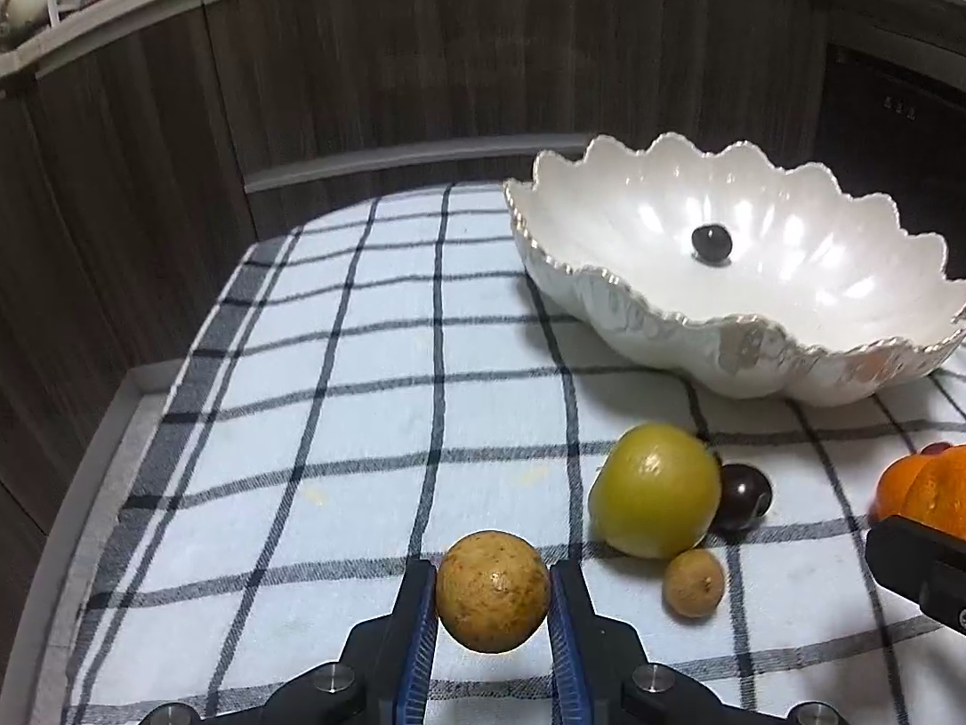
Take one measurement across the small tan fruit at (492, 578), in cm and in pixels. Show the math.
Physical size ≈ 2.6 cm
Opposite edges: (492, 530), (492, 654)
Apparent size = 654 - 530 = 124 px
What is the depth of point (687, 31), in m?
0.641
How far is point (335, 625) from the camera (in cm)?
17.7
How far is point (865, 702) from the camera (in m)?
0.139
